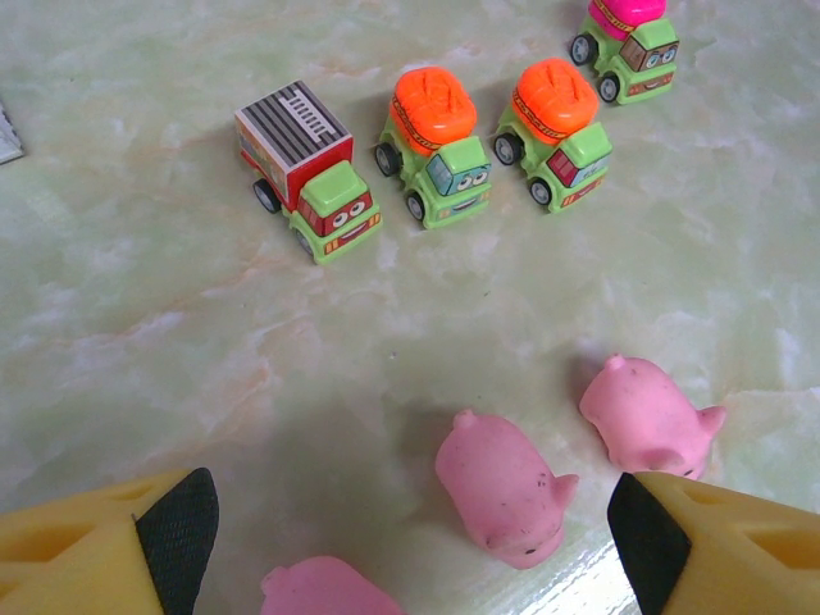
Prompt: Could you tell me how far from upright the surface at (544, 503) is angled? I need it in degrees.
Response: 83

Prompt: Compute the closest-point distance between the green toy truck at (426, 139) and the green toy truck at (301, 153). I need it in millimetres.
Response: 15

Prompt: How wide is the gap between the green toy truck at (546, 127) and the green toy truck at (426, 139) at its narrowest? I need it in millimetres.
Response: 19

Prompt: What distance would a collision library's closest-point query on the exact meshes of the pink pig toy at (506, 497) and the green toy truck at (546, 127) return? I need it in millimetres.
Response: 89

